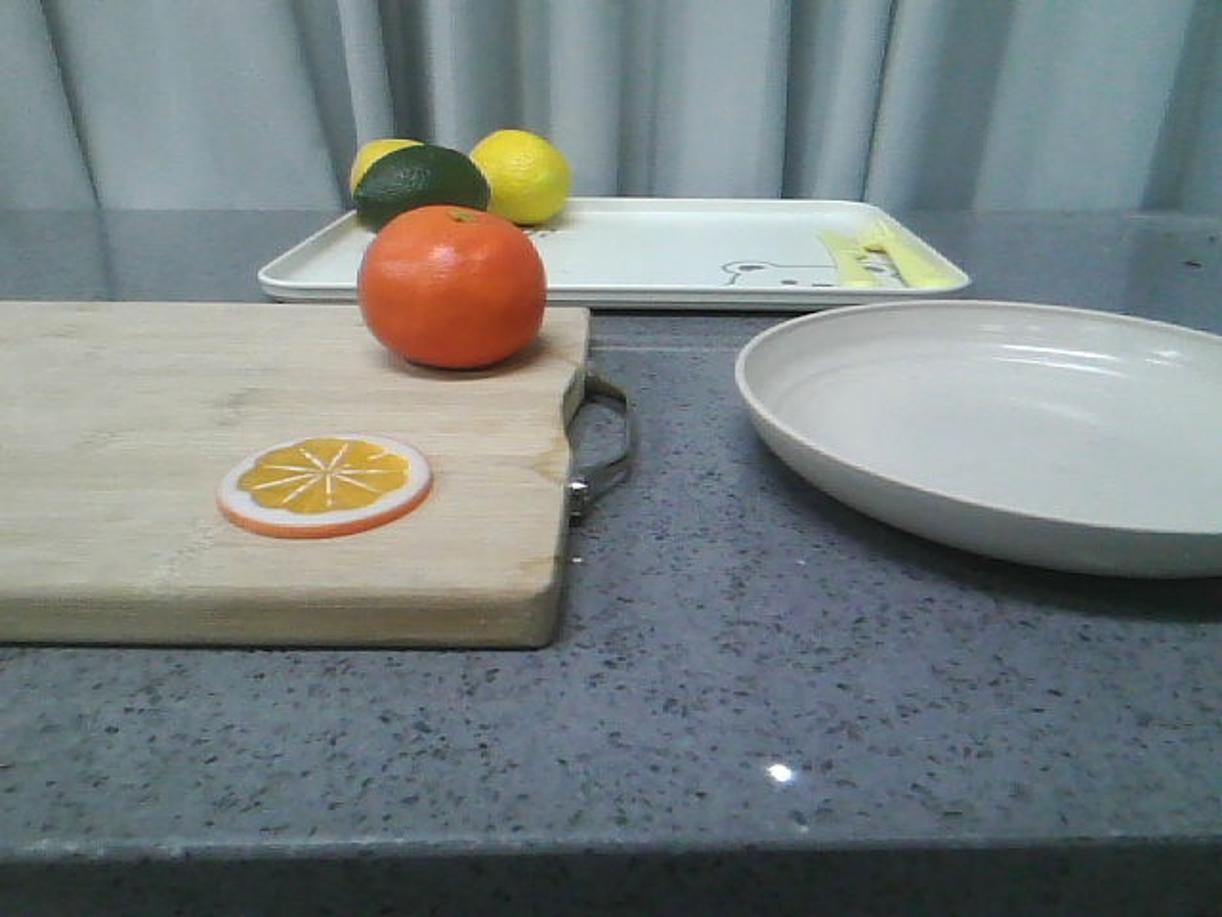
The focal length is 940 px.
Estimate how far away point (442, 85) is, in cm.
73.8
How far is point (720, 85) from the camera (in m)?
0.725
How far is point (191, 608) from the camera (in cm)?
22.1
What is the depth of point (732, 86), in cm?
72.2
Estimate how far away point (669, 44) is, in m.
0.755
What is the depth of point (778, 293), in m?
0.469
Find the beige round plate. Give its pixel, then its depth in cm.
(1129, 407), 35.4 cm
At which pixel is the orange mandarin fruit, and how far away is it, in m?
(445, 287), 0.328 m
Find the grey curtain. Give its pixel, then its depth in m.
(911, 107), 0.735 m
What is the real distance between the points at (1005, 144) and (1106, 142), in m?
0.077
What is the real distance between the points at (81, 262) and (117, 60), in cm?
16.1
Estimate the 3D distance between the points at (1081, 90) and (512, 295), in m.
0.636
